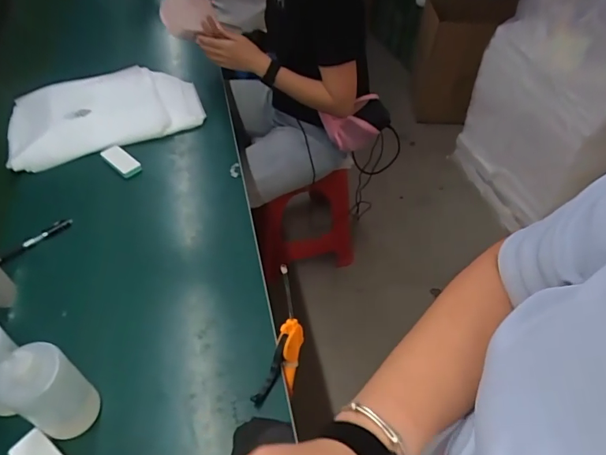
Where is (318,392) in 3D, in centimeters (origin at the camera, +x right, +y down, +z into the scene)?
(5.4, 57.3, 156.6)

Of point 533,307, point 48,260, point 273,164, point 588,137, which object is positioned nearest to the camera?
point 533,307

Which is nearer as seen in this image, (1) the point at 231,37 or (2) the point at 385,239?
(1) the point at 231,37

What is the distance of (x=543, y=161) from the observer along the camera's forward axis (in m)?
1.460

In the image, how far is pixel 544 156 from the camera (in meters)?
1.442

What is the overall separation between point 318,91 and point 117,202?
20.30 inches

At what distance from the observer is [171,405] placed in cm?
64.5

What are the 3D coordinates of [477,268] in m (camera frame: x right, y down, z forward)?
(0.156, 0.036, 0.398)

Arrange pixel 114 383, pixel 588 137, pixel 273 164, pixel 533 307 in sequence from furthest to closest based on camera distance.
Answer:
pixel 588 137
pixel 273 164
pixel 114 383
pixel 533 307

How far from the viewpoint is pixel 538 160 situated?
1476 mm

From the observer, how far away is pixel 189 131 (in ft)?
3.407

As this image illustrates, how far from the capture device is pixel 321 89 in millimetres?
1060

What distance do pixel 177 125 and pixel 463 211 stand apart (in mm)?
1258

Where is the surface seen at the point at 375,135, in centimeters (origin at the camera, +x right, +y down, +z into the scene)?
(20.3, -25.8, 125.2)

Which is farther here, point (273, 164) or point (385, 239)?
point (385, 239)

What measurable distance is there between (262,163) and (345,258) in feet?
2.122

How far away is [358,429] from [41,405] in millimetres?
412

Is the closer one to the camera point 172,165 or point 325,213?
point 172,165

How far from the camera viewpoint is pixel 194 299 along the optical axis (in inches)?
30.63

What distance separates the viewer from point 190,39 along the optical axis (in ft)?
3.633

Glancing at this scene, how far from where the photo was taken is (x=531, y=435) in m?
0.232

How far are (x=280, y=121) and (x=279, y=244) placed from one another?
1.436 feet

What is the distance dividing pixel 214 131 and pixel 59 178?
340 millimetres
